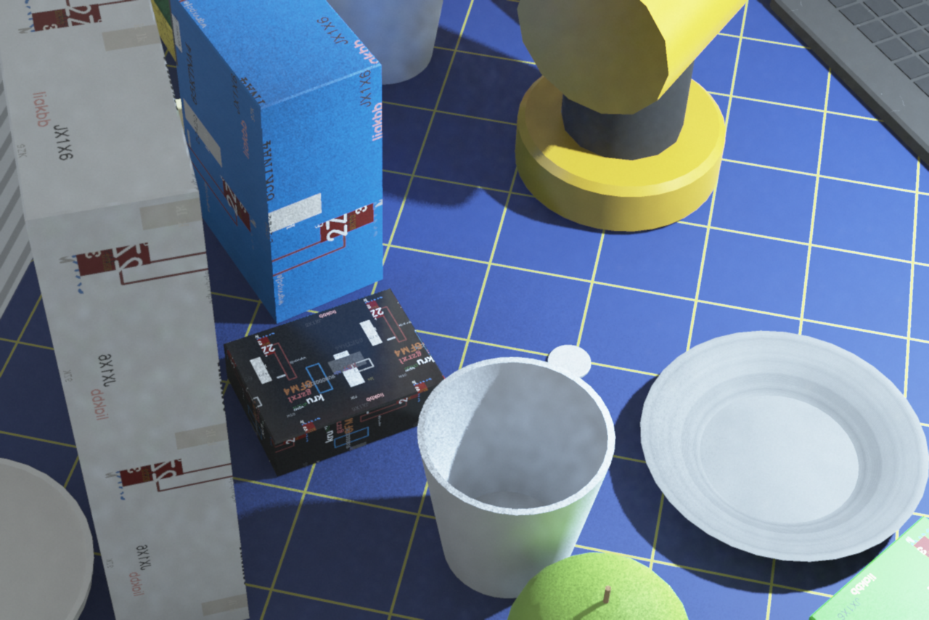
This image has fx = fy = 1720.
Q1. How far away from the viewer does the box at (284, 144) sit?
A1. 82 cm

Q2. Estimate how far from the lens the cup at (512, 462) is.
A2. 83 cm

Q3. What's the camera's distance to the coin at (571, 359)?
A3. 90 cm

